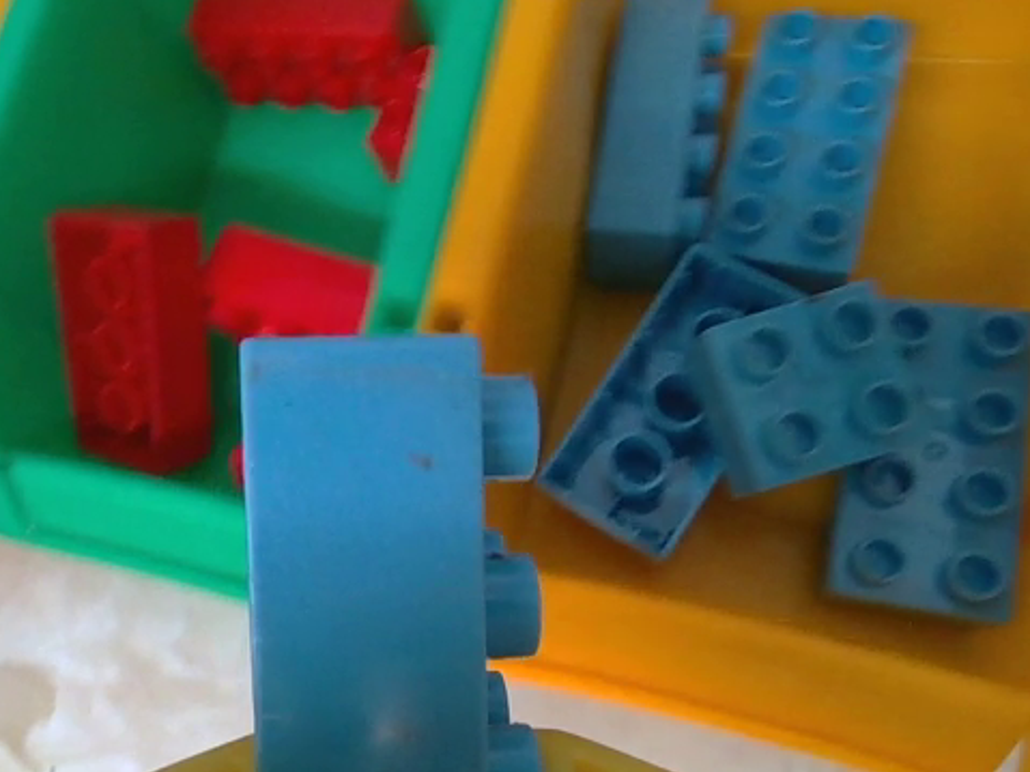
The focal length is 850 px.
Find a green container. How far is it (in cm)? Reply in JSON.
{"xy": [95, 110], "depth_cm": 21.5}
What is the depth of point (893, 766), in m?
0.141
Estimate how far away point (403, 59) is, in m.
0.225
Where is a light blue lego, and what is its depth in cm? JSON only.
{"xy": [388, 594], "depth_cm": 6.7}
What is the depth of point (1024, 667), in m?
0.145
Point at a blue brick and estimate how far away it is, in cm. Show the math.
Position in the image: (927, 519)
Endpoints: (919, 609), (949, 305)
Size in the image = sqrt((949 - 919)^2 + (609 - 305)^2) = 305 px
Actual size ≈ 6.2 cm
Distance = focal length * actual size / size in the image = 850 * 6.2 / 305 = 17.3 cm
